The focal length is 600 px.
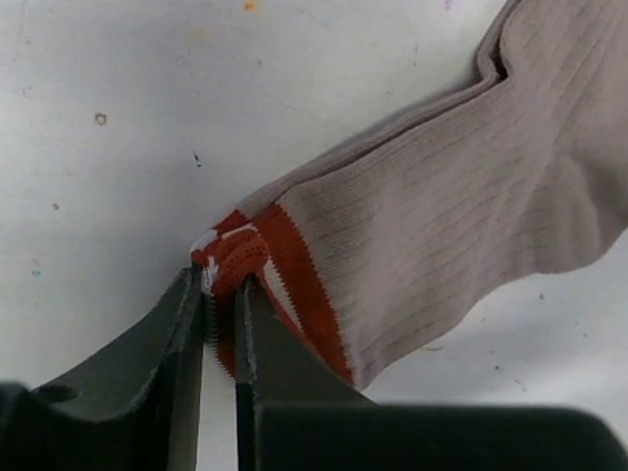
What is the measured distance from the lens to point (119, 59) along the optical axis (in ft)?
0.420

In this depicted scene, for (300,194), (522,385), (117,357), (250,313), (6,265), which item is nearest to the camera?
(117,357)

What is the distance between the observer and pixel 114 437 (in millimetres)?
47

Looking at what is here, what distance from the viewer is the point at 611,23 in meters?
0.193

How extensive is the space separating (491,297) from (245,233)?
0.357ft

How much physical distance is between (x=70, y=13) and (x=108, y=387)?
0.272 feet

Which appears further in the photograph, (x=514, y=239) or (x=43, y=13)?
(x=514, y=239)

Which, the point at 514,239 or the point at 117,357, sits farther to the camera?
the point at 514,239

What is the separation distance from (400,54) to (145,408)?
126 millimetres

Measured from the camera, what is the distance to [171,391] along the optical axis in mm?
77

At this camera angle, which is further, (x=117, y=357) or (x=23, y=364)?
(x=23, y=364)

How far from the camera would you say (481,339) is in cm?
23.0

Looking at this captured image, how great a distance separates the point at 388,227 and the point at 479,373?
90 mm

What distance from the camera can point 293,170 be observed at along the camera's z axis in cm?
16.1

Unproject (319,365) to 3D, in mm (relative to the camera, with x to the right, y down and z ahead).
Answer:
(1, 19, 90)

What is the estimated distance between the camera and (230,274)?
14.9 centimetres

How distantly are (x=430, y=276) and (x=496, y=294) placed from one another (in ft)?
0.134

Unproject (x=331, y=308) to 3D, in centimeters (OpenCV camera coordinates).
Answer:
(0.5, 2.1, 17.6)

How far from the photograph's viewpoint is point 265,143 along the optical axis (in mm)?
154

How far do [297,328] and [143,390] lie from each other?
3.83 inches

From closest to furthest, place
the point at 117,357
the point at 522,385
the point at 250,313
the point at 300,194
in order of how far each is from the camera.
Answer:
the point at 117,357 → the point at 250,313 → the point at 300,194 → the point at 522,385

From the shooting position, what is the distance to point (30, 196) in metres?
0.130

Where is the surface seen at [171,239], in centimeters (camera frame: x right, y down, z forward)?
(-3.7, 0.1, 15.2)
